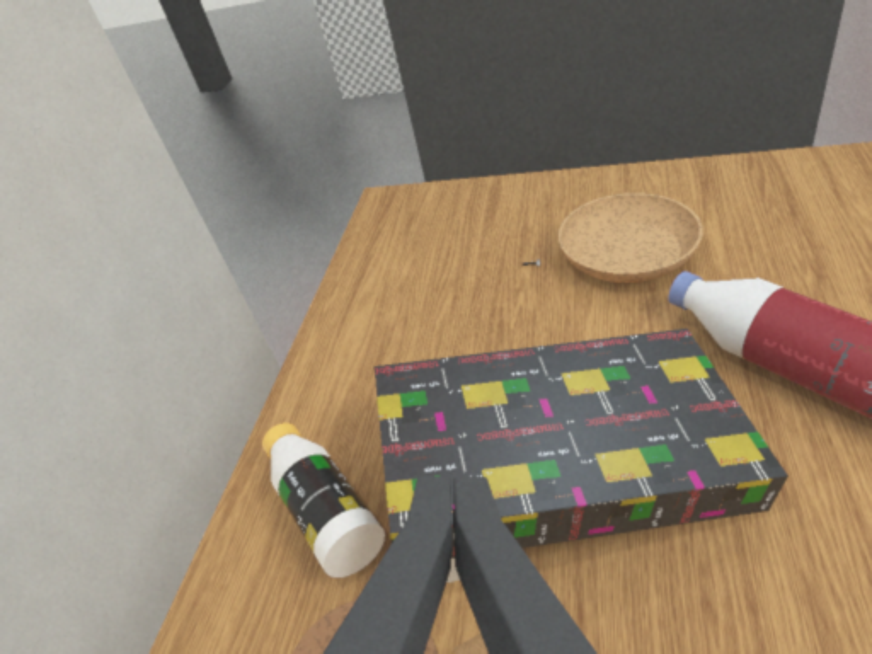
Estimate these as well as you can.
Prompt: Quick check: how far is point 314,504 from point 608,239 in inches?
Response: 15.9

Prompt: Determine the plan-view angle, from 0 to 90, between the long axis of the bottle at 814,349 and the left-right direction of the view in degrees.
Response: 49

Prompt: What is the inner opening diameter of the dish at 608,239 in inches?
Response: 5.1

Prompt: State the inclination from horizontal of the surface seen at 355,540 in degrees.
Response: 90

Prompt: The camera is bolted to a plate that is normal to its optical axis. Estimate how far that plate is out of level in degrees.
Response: 49

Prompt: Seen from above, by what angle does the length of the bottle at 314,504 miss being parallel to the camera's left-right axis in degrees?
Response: 55

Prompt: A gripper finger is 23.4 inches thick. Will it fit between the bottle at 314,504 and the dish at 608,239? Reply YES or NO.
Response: NO.

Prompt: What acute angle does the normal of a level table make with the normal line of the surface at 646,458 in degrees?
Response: 10

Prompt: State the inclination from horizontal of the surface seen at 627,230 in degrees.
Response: 1

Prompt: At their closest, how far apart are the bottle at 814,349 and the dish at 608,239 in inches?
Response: 1.0

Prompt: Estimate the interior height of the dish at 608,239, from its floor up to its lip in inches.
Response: 0.9

